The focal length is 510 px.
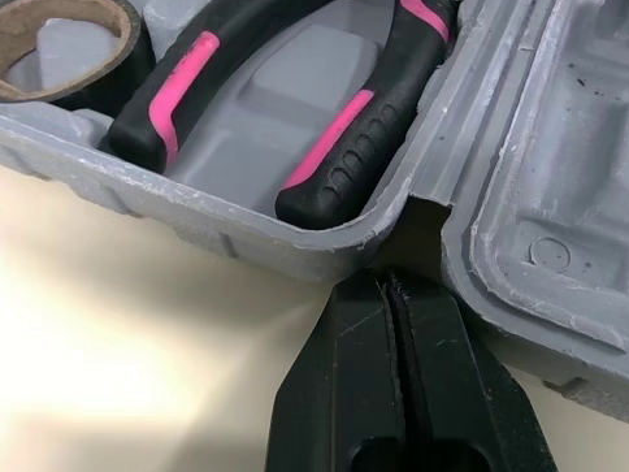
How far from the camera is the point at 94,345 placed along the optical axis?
0.366 ft

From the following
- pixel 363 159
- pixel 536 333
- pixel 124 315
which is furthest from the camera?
pixel 124 315

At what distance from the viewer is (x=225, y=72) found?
113 millimetres

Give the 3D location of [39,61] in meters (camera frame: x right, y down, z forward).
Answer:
(-0.063, -0.040, 0.121)

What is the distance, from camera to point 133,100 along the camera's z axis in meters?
0.100

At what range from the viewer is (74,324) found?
0.114 meters

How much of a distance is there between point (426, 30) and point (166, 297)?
0.081 m

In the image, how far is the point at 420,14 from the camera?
0.365ft

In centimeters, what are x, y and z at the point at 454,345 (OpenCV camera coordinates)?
(1.8, 1.4, 6.4)

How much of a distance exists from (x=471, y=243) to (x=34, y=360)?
0.308 feet

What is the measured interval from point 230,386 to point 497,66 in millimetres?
81

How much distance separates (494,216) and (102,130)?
7.4 centimetres

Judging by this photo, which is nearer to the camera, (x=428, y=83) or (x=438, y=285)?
(x=438, y=285)

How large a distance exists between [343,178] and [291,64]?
4.6 centimetres

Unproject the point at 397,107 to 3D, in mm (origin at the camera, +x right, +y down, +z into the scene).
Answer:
(16, -25, 100)

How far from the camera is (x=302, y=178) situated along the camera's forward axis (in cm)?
9.1

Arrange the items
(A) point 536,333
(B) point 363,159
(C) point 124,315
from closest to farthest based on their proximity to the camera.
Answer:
(A) point 536,333, (B) point 363,159, (C) point 124,315

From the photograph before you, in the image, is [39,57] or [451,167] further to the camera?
[39,57]

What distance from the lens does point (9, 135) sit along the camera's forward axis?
0.096 metres

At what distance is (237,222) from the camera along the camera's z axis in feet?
0.269

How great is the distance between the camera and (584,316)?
0.236ft

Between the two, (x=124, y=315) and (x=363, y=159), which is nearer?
(x=363, y=159)

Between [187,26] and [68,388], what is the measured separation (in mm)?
80
